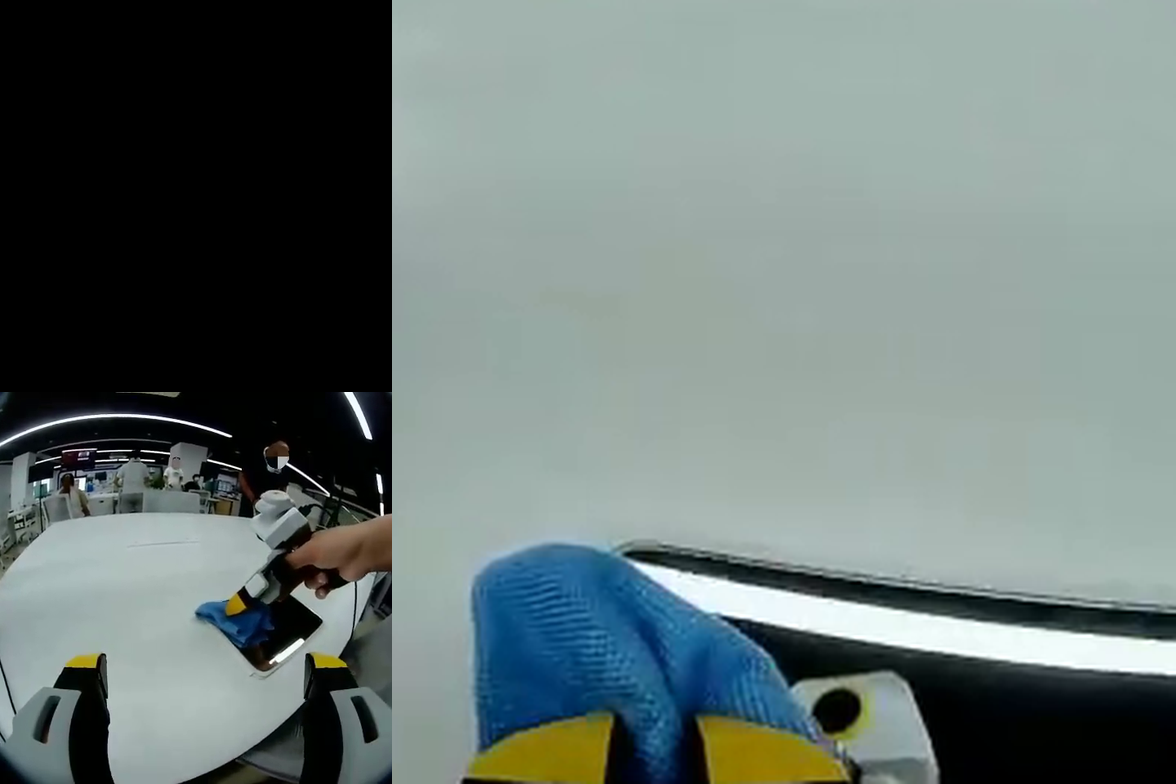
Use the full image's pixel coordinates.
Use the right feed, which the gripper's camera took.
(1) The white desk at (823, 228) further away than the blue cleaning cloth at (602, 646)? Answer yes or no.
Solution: yes
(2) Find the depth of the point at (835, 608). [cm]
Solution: about 14 cm
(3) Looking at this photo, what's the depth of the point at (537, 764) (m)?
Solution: about 0.08 m
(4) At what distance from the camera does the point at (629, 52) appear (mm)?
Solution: about 269 mm
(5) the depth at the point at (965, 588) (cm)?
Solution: about 14 cm
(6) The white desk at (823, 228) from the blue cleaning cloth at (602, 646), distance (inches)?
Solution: about 6 in
